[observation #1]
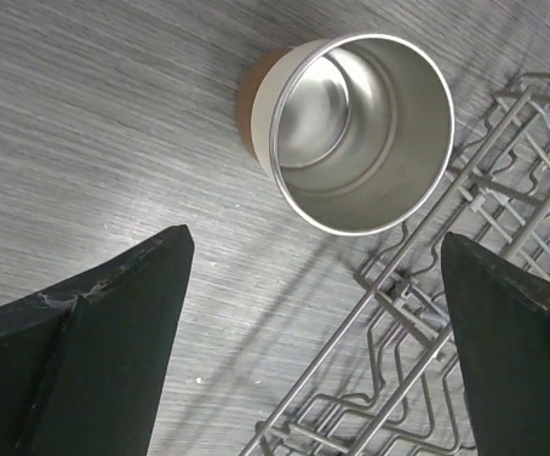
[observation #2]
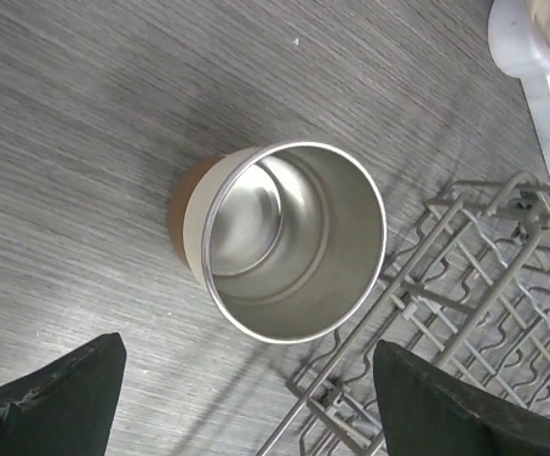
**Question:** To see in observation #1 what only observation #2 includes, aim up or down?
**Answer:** up

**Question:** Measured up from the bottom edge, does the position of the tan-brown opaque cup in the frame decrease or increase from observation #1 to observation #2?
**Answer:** decrease

